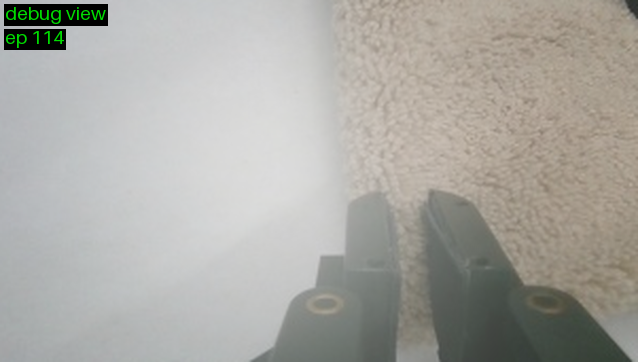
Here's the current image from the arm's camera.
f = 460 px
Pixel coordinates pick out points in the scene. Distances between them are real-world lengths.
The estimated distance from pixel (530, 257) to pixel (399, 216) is 1 inch.
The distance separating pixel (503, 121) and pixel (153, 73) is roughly 4 inches.
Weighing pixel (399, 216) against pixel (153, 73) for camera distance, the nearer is pixel (399, 216).
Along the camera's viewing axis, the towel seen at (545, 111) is 4 inches out.
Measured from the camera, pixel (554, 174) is 4 inches away.
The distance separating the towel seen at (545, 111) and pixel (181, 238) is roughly 3 inches.
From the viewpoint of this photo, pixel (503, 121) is 4 inches away.
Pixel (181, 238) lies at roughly 4 inches from the camera.
